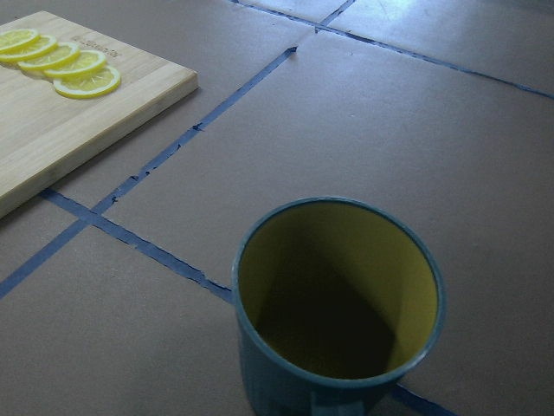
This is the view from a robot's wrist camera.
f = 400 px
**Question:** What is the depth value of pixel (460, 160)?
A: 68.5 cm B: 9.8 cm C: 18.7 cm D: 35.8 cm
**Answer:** D: 35.8 cm

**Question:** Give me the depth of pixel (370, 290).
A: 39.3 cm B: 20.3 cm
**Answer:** B: 20.3 cm

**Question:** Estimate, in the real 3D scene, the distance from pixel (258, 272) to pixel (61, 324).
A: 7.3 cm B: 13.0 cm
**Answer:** B: 13.0 cm

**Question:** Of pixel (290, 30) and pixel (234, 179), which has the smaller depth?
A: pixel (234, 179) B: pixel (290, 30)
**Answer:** A: pixel (234, 179)

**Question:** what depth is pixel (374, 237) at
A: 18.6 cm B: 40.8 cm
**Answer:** A: 18.6 cm

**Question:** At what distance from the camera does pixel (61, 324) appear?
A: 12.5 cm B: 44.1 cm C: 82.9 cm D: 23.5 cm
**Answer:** D: 23.5 cm

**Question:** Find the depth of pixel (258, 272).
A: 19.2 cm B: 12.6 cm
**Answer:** A: 19.2 cm

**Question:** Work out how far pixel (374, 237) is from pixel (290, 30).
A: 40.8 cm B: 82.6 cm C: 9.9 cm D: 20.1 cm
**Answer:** A: 40.8 cm

